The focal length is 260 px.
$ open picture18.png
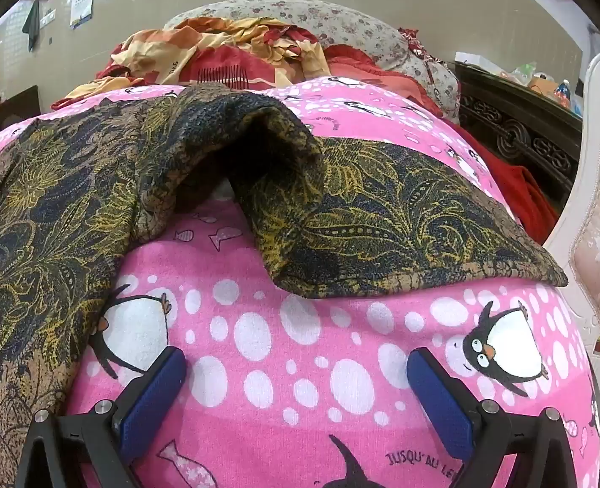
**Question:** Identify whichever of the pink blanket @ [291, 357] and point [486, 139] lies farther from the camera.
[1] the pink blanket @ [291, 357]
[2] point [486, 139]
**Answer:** 2

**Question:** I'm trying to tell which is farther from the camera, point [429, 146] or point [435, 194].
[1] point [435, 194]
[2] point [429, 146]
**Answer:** 2

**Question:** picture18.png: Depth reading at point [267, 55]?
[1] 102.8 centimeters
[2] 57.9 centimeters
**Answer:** 2

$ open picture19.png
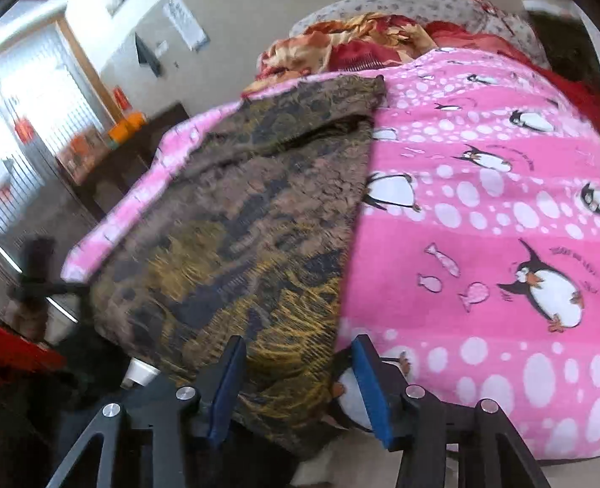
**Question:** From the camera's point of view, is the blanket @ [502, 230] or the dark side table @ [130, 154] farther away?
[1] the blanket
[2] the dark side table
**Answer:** 2

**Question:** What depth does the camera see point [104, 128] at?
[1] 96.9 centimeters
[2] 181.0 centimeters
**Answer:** 2

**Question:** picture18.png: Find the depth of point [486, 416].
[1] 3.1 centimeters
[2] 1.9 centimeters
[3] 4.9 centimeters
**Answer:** 3

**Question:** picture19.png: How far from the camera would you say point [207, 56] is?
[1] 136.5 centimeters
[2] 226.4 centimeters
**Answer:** 1

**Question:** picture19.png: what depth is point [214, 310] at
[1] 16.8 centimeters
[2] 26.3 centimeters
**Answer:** 1

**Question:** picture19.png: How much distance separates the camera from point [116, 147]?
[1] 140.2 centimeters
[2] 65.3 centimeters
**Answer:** 1

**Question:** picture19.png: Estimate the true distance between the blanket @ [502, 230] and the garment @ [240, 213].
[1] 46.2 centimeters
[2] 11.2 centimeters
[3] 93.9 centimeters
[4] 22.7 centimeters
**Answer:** 4

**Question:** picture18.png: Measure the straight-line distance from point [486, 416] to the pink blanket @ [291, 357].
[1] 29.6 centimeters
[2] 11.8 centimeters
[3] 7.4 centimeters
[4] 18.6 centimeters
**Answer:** 3

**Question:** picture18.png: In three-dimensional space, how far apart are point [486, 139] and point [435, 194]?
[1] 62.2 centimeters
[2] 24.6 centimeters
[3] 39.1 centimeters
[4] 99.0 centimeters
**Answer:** 4

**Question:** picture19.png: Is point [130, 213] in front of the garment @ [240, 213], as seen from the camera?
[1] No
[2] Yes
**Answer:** 1

